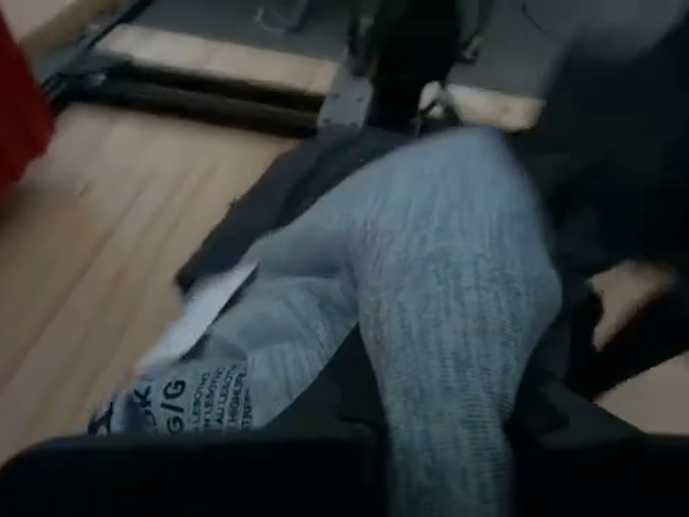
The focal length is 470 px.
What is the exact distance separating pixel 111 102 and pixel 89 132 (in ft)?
0.190

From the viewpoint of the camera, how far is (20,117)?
409 millimetres

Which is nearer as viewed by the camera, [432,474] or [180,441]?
[180,441]

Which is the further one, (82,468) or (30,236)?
(30,236)

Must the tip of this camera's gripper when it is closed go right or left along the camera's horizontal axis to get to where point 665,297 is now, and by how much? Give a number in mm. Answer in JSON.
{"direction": "right", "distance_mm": 95}

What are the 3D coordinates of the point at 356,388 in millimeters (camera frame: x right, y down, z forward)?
(2, 20, 71)

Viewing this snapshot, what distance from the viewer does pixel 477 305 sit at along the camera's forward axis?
0.078m

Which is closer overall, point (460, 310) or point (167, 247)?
point (460, 310)

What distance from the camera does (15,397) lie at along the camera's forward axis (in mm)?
337

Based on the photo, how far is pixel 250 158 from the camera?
52.2 cm

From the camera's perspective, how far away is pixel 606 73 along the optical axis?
0.416 ft

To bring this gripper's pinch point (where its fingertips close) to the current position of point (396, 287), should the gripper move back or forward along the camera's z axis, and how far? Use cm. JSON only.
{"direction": "back", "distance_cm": 2.4}

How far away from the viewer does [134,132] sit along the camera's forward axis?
53.5 cm

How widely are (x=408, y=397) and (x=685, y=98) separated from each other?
0.376 feet

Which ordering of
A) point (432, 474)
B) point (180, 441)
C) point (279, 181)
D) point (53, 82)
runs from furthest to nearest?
point (53, 82) > point (279, 181) > point (432, 474) > point (180, 441)

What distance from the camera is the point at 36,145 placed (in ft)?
1.426

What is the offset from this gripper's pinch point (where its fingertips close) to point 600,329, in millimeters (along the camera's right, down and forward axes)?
(210, 44, 288)

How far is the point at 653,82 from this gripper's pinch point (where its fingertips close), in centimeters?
9.6

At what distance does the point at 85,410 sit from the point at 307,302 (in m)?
0.291

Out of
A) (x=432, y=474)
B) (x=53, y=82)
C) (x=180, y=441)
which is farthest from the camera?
(x=53, y=82)

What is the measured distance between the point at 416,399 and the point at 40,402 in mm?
352

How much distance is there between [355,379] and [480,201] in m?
0.045

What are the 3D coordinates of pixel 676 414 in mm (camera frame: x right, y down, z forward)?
(272, 128, 352)

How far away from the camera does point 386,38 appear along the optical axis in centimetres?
44.3

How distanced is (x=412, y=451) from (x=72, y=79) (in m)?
0.635

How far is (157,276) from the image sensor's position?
0.411m

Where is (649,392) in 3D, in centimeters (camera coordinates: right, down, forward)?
(25.6, 11.3, 36.4)
